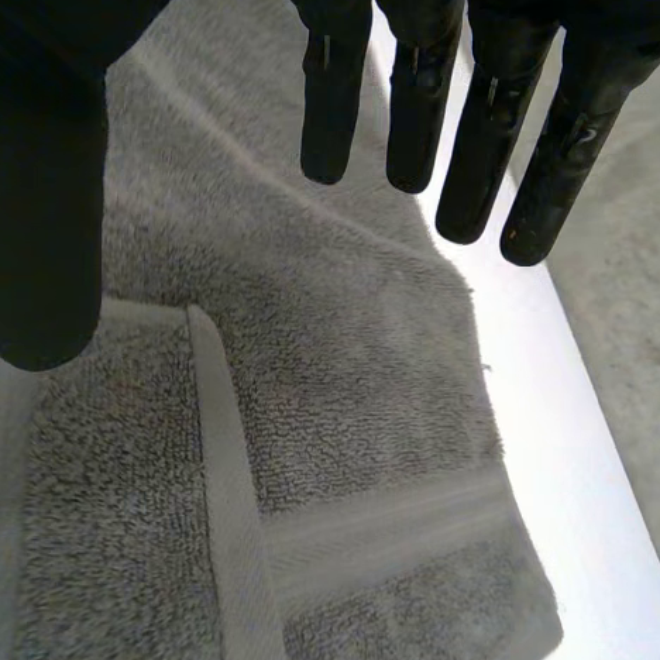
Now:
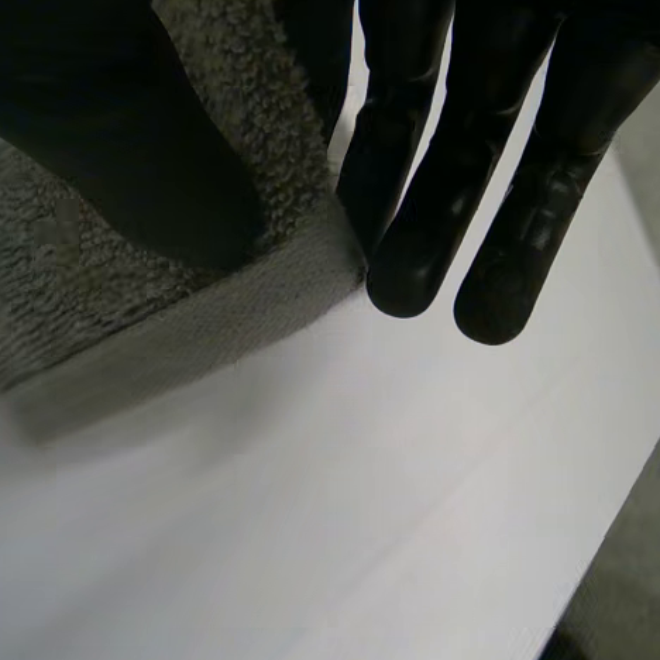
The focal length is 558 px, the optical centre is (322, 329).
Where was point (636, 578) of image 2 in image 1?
out of view
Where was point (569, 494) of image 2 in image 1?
out of view
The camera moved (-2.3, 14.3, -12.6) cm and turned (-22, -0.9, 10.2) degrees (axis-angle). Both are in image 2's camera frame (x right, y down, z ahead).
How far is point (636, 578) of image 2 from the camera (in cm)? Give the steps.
Match in image 1: out of view, so can't triangulate
Depth by eye ~ 82.5 cm
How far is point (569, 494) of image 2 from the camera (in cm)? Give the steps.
Match in image 1: out of view, so can't triangulate
Depth by eye ~ 41.1 cm
